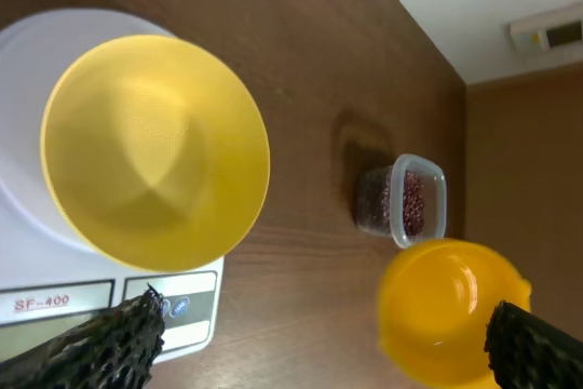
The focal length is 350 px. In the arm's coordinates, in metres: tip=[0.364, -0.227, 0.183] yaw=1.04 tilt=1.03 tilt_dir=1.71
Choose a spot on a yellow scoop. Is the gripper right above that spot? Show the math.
Yellow scoop: at (449, 279)
Going straight down, the gripper lands at: (88, 271)
Offset right in the image ~ 0.091 m
Offset up in the image ~ 0.003 m
Image right, in the arm's axes = (cos(yaw), sin(yaw)) = (cos(1.04), sin(1.04)) = (0.506, 0.862)
Image up, in the arm's axes = (-sin(yaw), cos(yaw)) = (-0.862, 0.506)
Move = offset right * image right + offset up * image up = 0.091 * (0.506, 0.862) + 0.003 * (-0.862, 0.506) = (0.043, 0.080) m
Target = tip + move = (0.364, -0.227) + (0.043, 0.080) = (0.407, -0.147) m
Length of the move = sqrt(0.043**2 + 0.080**2) = 0.091 m
Lined up (within 0.02 m)? 0.091 >= 0.02, so no
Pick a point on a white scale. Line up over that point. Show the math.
White scale: at (53, 282)
Going straight down, the gripper lands at: (88, 271)
Offset right in the image ~ -0.016 m
Offset up in the image ~ -0.005 m
Image right, in the arm's axes = (cos(yaw), sin(yaw)) = (cos(1.04), sin(1.04)) = (0.506, 0.862)
Image up, in the arm's axes = (-sin(yaw), cos(yaw)) = (-0.862, 0.506)
Move = offset right * image right + offset up * image up = -0.016 * (0.506, 0.862) + (-0.005) * (-0.862, 0.506) = (-0.004, -0.016) m
Target = tip + move = (0.364, -0.227) + (-0.004, -0.016) = (0.360, -0.243) m
Length of the move = sqrt((-0.004)**2 + (-0.016)**2) = 0.016 m
Already lined up (within 0.02 m)? 0.016 < 0.02, so yes
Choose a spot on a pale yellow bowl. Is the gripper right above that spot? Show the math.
Pale yellow bowl: at (153, 142)
Going straight down, the gripper lands at: (88, 271)
Offset right in the image ~ 0.022 m
Offset up in the image ~ 0.078 m
Image right, in the arm's axes = (cos(yaw), sin(yaw)) = (cos(1.04), sin(1.04)) = (0.506, 0.862)
Image up, in the arm's axes = (-sin(yaw), cos(yaw)) = (-0.862, 0.506)
Move = offset right * image right + offset up * image up = 0.022 * (0.506, 0.862) + 0.078 * (-0.862, 0.506) = (-0.056, 0.058) m
Target = tip + move = (0.364, -0.227) + (-0.056, 0.058) = (0.308, -0.169) m
Length of the move = sqrt((-0.056)**2 + 0.058**2) = 0.081 m
Lined up (within 0.02 m)? 0.081 >= 0.02, so no
